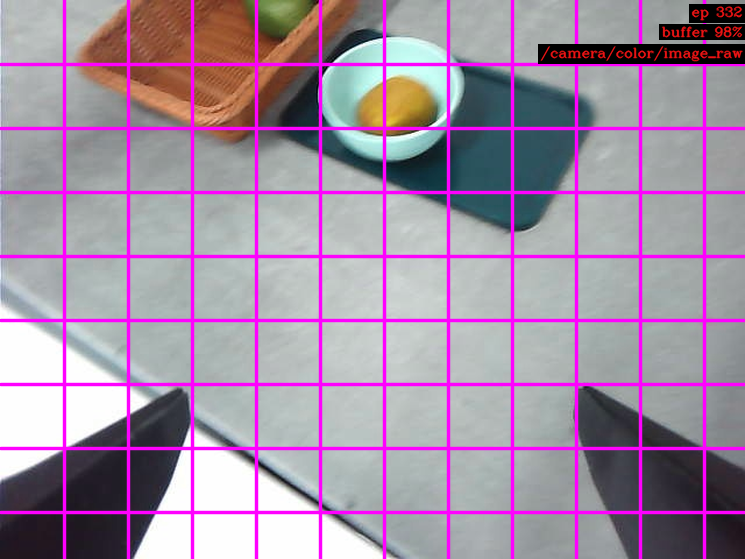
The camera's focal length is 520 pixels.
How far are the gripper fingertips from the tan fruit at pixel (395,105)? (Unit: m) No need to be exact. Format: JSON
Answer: {"value_m": 0.37}
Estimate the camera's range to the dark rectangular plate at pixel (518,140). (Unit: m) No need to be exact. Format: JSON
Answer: {"value_m": 0.48}
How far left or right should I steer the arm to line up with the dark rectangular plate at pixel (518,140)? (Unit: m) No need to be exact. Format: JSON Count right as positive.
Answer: {"right_m": 0.12}
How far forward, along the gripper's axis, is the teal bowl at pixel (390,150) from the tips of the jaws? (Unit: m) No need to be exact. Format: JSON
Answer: {"value_m": 0.35}
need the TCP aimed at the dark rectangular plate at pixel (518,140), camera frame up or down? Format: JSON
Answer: {"value": "up"}
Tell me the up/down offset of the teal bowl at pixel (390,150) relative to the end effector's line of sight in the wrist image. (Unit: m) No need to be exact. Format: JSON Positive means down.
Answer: {"down_m": -0.01}
